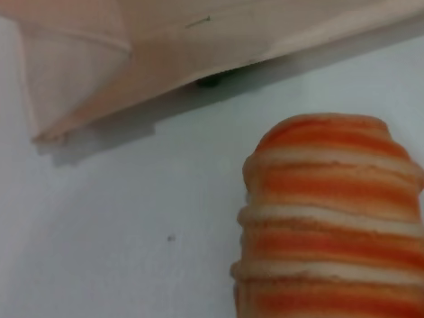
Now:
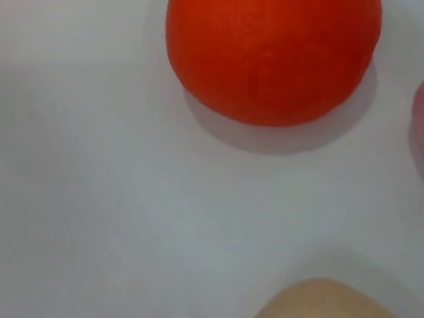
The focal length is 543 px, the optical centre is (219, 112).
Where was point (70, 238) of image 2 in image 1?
out of view
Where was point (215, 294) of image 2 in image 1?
out of view
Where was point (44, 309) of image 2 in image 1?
out of view
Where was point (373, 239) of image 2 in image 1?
out of view
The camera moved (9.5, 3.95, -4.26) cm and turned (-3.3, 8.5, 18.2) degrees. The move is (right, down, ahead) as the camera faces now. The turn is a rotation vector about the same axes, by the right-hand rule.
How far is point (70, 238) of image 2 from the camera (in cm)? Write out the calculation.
Same point in image 1: out of view, so can't triangulate
Depth ≈ 21.3 cm
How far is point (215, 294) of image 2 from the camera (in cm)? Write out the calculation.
Same point in image 1: out of view, so can't triangulate
Depth ≈ 20.4 cm
